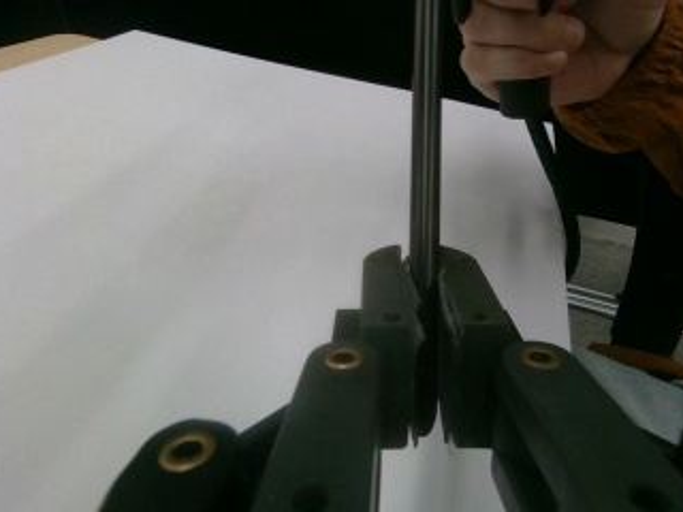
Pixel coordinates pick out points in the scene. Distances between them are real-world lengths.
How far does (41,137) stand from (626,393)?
445mm

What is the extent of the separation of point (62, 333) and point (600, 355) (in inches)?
14.43

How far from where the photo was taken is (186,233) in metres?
0.281

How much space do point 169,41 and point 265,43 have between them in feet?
1.721

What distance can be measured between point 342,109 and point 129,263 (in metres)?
0.265

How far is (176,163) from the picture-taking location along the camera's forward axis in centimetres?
34.2

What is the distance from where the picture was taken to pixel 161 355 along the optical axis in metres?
0.213

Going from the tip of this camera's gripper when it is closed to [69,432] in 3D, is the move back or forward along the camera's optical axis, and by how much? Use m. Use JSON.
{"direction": "forward", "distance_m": 0.069}

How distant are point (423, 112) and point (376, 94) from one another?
416mm

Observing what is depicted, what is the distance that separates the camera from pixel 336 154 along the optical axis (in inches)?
14.90

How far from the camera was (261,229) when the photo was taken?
292 millimetres

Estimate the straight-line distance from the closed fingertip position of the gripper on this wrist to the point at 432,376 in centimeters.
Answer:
2.8

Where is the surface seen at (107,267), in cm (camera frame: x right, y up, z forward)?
(-12.3, -0.6, 25.2)

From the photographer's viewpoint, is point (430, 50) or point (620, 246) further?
point (620, 246)

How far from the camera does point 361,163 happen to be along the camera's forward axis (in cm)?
37.0

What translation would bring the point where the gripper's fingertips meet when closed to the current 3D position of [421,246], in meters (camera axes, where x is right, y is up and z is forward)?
(0.000, 0.009, -0.012)

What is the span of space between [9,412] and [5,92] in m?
0.326

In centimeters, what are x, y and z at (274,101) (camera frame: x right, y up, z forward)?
(-6.3, 14.8, 44.7)

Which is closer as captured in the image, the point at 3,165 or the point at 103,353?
the point at 103,353

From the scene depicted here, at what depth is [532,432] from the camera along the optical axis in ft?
0.192

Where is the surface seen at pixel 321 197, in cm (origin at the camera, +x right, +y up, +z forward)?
(-1.4, 4.1, 32.7)

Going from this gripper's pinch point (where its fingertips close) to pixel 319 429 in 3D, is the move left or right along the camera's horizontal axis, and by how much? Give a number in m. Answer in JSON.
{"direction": "left", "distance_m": 0.020}

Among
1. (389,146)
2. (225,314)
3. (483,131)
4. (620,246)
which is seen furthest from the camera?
(620,246)

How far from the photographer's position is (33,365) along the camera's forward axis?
0.203 meters

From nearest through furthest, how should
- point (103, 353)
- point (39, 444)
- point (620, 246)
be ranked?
point (39, 444) < point (103, 353) < point (620, 246)

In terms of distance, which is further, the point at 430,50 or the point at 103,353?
the point at 103,353

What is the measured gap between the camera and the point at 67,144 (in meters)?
0.347
